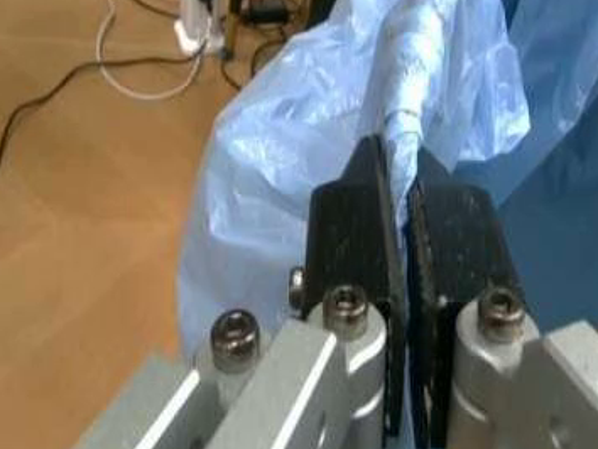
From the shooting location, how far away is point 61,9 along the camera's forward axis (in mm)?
1220

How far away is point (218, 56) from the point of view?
1.21m

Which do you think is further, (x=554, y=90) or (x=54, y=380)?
(x=54, y=380)

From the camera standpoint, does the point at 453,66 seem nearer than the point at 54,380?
Yes

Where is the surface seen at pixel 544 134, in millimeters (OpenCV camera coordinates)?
(86, -23, 181)

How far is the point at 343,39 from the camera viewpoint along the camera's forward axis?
0.541ft

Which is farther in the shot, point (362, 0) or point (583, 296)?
point (583, 296)

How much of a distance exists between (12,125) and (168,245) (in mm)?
352

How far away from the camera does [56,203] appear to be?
0.94 m

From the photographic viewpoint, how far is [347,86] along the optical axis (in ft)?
0.50

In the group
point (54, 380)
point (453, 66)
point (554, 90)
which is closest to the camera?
point (453, 66)

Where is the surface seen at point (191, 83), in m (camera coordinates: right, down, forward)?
(-0.221, -0.224, 1.155)

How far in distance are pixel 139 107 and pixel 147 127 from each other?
0.05m

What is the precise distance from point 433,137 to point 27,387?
0.78 m

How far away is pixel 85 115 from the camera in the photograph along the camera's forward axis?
1.06 meters

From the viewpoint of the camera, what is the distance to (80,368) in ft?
2.63

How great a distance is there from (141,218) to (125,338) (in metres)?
0.18

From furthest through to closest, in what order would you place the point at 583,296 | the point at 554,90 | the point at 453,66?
1. the point at 583,296
2. the point at 554,90
3. the point at 453,66

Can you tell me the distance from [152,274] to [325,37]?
2.549 ft

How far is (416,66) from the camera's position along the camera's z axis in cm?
11.6

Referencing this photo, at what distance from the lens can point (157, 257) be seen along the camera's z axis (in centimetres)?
91.7

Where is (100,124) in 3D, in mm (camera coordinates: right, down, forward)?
(-370, -144, 1055)
